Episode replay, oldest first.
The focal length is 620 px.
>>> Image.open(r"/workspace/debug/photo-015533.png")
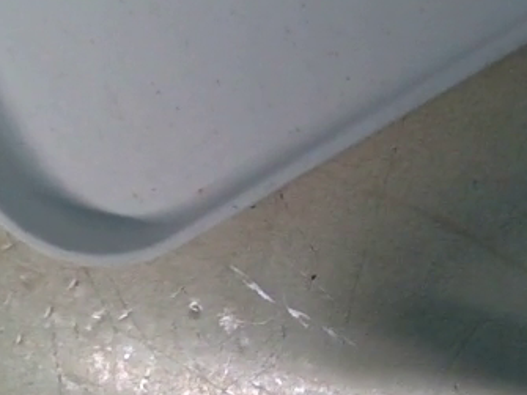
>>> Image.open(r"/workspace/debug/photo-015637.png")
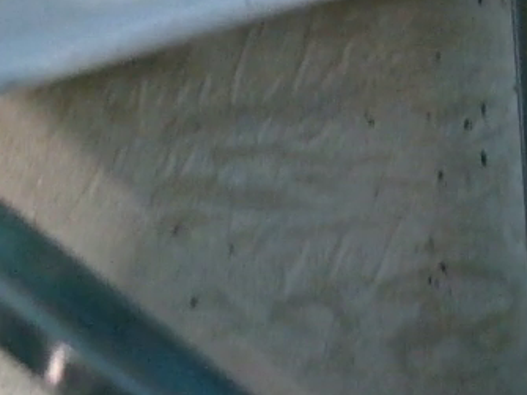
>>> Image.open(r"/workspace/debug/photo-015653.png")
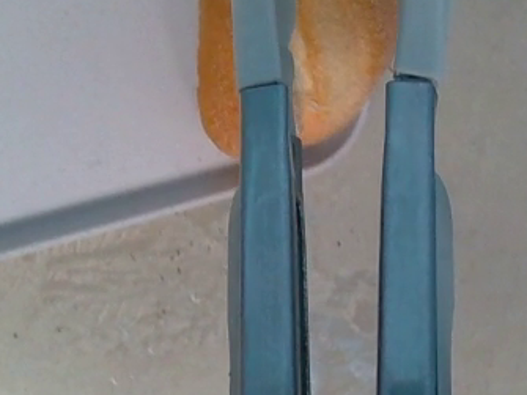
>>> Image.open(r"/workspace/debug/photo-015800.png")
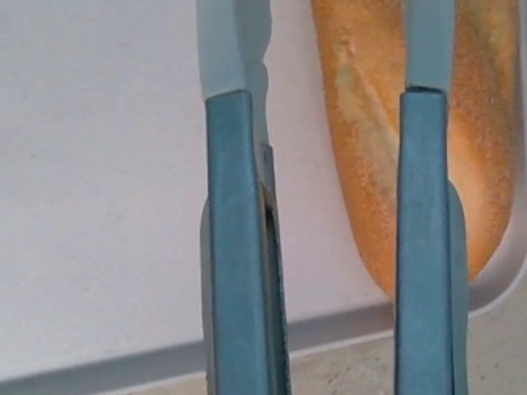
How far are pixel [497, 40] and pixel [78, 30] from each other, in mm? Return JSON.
{"answer_mm": 143}
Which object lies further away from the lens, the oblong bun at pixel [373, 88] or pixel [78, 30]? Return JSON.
{"answer": "pixel [78, 30]"}
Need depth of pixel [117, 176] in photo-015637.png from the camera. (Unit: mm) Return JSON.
{"answer_mm": 99}
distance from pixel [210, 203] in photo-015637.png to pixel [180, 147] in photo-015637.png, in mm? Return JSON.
{"answer_mm": 10}
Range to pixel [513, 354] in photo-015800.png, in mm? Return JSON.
{"answer_mm": 273}
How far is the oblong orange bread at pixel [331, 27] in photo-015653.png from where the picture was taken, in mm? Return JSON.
{"answer_mm": 166}
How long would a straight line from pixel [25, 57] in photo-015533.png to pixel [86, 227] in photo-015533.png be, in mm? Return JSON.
{"answer_mm": 39}
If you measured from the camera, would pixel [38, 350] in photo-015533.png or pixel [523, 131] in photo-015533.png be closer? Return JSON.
{"answer": "pixel [523, 131] in photo-015533.png"}
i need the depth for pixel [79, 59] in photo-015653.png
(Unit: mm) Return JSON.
{"answer_mm": 237}
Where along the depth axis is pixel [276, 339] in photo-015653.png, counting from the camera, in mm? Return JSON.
{"answer_mm": 78}
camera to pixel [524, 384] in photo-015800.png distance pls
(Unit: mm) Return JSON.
{"answer_mm": 276}
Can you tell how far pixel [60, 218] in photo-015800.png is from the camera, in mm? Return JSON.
{"answer_mm": 236}
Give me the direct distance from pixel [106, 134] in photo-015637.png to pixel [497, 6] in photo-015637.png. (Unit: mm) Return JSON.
{"answer_mm": 63}
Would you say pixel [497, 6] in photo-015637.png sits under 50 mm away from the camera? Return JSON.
{"answer": false}
